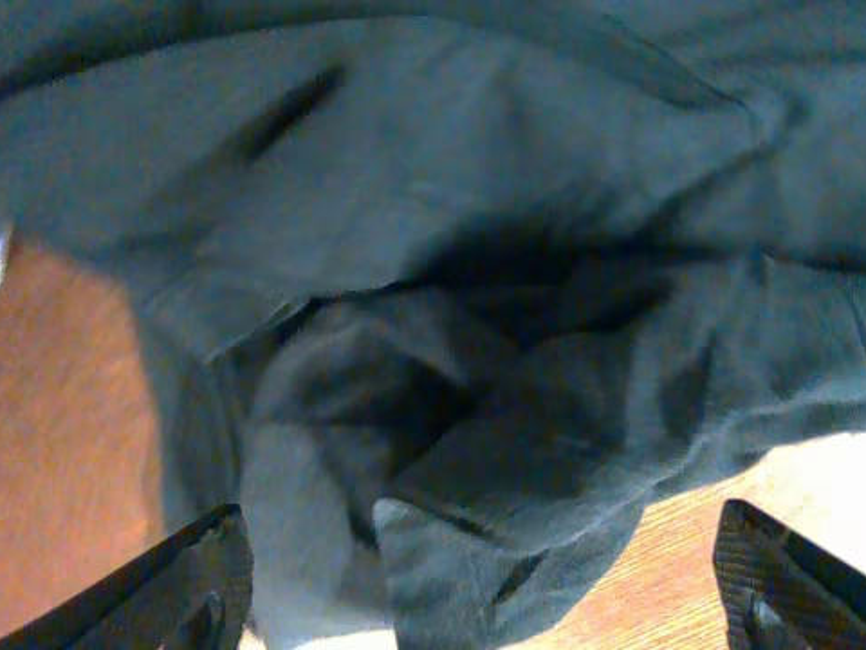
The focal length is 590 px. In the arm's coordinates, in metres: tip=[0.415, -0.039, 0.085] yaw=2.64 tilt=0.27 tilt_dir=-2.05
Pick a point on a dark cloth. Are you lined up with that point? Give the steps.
Dark cloth: pixel (527, 277)
Going straight down, the gripper lands at: (486, 376)
Gap right in the image ~ 0.012 m
Gap up in the image ~ 0.033 m
Image right, in the arm's axes = (cos(yaw), sin(yaw)) = (cos(2.64), sin(2.64)) = (-0.877, 0.481)
Image up, in the arm's axes = (-sin(yaw), cos(yaw)) = (-0.481, -0.877)
Move = gap right * image right + gap up * image up = 0.012 * (-0.877, 0.481) + 0.033 * (-0.481, -0.877) = (-0.026, -0.023) m
New position = tip + move = (0.415, -0.039) + (-0.026, -0.023) = (0.389, -0.062) m
Length of the move = sqrt((-0.026)**2 + (-0.023)**2) = 0.035 m
Lined up (within 0.02 m)? 0.035 >= 0.02, so no
